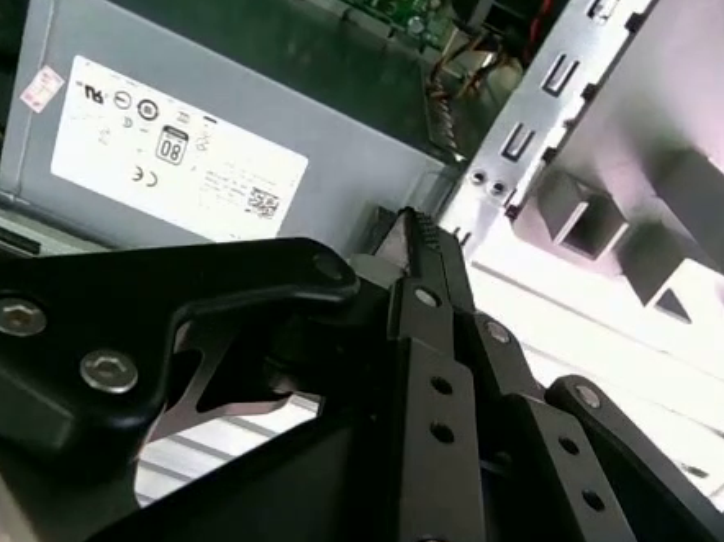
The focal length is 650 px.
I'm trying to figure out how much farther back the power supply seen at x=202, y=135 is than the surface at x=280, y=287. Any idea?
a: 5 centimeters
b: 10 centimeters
b: 10 centimeters
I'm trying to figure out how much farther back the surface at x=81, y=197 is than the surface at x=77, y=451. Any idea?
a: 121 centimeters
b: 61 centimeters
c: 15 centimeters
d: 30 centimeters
c: 15 centimeters
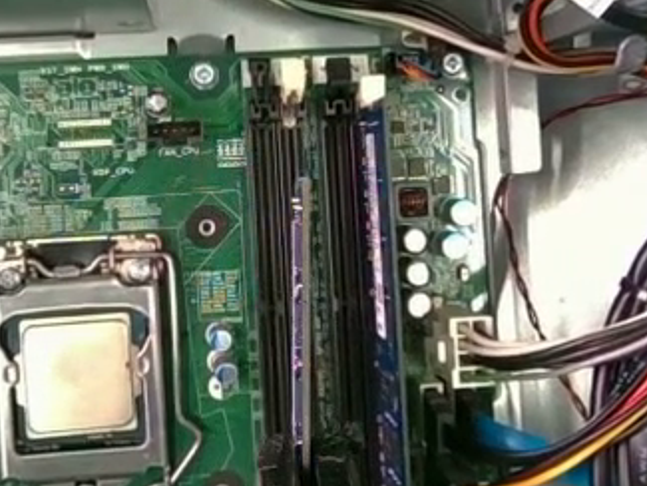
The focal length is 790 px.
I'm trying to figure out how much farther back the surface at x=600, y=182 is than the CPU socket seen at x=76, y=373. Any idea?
4 centimeters.
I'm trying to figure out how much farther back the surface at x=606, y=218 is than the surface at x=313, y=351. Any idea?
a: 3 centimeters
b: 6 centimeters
a: 3 centimeters
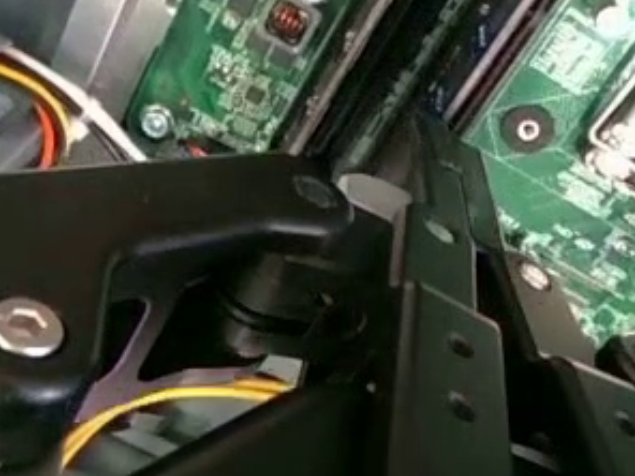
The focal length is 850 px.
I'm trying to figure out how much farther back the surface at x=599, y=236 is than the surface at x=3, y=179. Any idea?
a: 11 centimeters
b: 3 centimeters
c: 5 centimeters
a: 11 centimeters
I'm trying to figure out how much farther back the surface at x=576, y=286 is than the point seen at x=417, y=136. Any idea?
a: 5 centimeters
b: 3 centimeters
a: 5 centimeters
